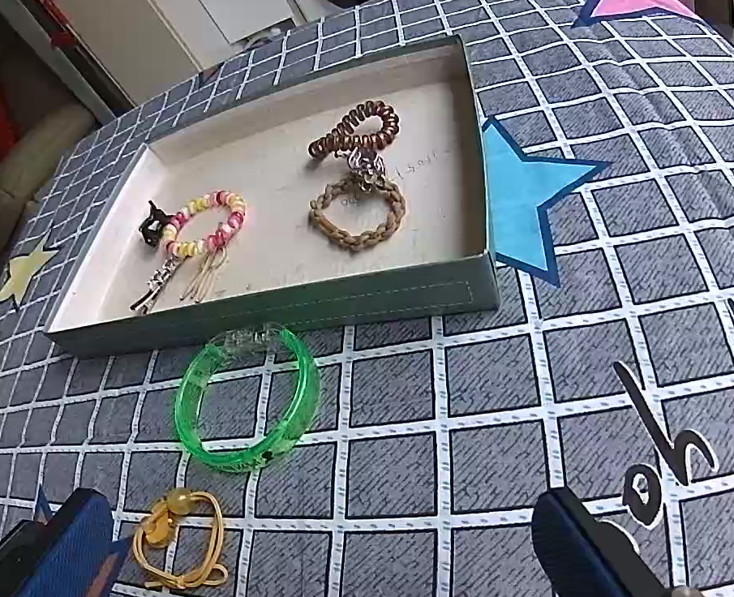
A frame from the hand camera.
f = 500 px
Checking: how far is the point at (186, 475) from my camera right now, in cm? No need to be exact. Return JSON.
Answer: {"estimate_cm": 22}
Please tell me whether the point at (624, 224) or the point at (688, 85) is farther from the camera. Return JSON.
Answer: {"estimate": "point at (688, 85)"}
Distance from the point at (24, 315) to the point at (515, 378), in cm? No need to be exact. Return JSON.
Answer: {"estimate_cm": 44}
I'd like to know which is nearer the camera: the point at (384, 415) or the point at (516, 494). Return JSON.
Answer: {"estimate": "point at (516, 494)"}
